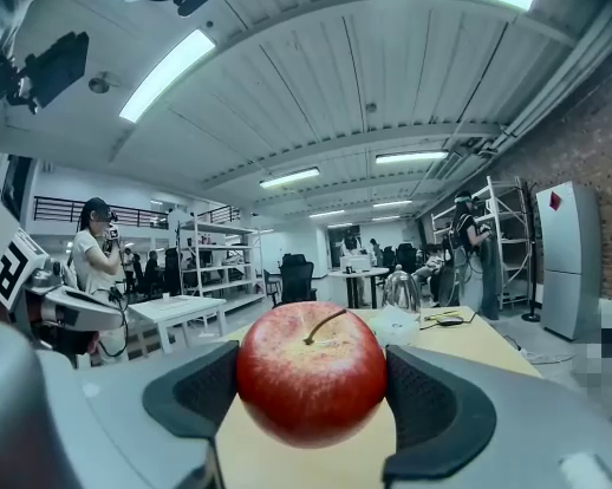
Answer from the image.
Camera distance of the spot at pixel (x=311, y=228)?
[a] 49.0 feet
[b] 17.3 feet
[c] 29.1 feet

b

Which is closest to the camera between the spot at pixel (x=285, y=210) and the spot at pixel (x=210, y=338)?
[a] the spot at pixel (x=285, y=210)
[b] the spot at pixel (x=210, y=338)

b

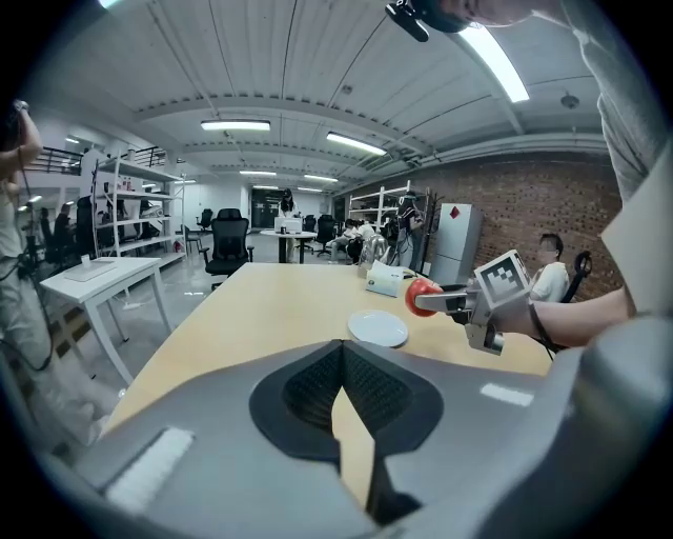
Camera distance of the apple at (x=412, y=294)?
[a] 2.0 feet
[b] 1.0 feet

b

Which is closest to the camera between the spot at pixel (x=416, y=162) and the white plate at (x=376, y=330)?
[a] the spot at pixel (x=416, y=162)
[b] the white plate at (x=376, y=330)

b

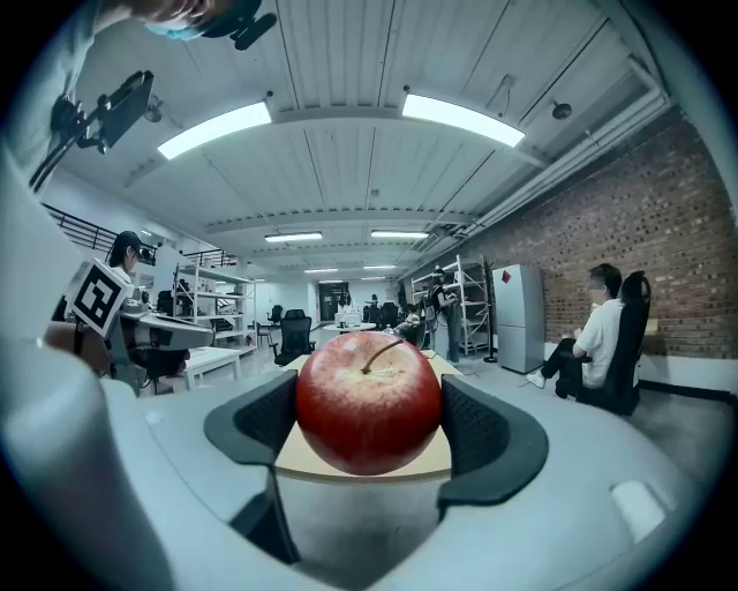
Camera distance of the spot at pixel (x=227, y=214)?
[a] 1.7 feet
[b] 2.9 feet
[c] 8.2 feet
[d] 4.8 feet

c

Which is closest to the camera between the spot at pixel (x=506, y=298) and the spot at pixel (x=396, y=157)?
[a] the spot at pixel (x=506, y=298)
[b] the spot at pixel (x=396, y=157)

b

